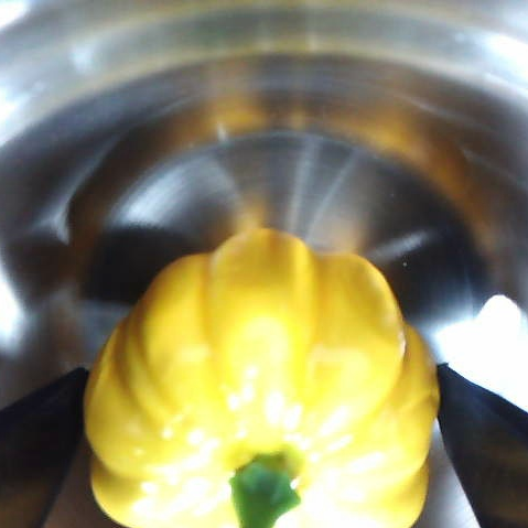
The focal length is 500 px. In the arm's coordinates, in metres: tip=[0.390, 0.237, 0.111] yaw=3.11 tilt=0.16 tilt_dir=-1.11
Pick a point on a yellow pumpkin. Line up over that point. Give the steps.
Yellow pumpkin: at (264, 332)
Where the gripper would land: (265, 382)
Error right in the picture ≈ 0.001 m
Error up in the picture ≈ 0.025 m
Picture right, in the arm's axes = (cos(yaw), sin(yaw)) = (cos(3.11), sin(3.11)) = (-1.000, 0.032)
Picture up, in the arm's axes = (-sin(yaw), cos(yaw)) = (-0.032, -1.000)
Move = error right × picture right + error up × picture up = 0.001 × (-1.000, 0.032) + 0.025 × (-0.032, -1.000) = (-0.002, -0.025) m
Target = tip + move = (0.390, 0.237) + (-0.002, -0.025) = (0.388, 0.212) m
Length of the move = √((-0.002)² + (-0.025)²) = 0.025 m
Lined up before moving (within 0.02 m)? 0.025 ≥ 0.02, so no
